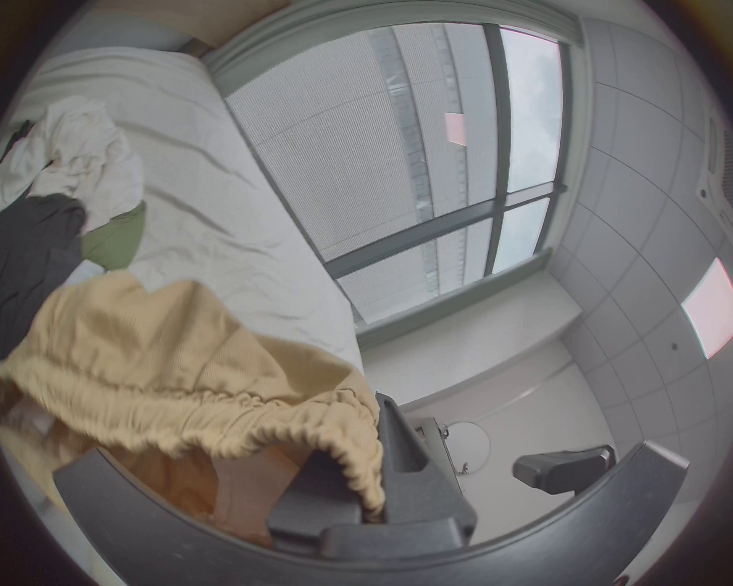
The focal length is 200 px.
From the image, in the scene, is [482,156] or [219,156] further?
[482,156]

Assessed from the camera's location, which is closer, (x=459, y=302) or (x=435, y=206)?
(x=435, y=206)

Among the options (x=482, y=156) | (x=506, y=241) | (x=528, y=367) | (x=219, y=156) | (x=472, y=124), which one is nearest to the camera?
(x=219, y=156)

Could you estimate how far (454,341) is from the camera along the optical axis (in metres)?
2.063

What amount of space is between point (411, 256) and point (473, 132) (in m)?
1.094

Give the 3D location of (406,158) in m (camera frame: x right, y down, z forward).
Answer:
(0.265, -0.887, 1.132)

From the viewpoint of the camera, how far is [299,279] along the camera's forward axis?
887 millimetres

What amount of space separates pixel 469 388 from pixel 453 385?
752 mm

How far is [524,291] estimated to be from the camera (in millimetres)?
2093

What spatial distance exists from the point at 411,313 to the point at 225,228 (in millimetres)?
1854

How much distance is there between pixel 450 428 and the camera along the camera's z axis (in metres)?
2.114

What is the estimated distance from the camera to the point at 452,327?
7.072ft

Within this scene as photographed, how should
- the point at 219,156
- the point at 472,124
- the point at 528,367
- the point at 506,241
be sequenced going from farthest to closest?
the point at 528,367 → the point at 506,241 → the point at 472,124 → the point at 219,156

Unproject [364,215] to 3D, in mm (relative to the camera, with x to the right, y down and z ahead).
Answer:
(-9, -566, 1383)

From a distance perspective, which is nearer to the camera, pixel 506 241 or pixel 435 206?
pixel 435 206

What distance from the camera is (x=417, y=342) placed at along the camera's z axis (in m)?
2.185

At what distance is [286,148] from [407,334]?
2.102m

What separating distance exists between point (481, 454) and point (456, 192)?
292.6cm

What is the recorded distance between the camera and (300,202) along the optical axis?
1187 mm

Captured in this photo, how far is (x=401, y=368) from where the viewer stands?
2076mm

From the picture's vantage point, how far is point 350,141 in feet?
3.245

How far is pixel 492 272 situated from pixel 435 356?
1.239m

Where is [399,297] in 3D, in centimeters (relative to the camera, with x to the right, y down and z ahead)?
(35.5, 4.5, 202.9)
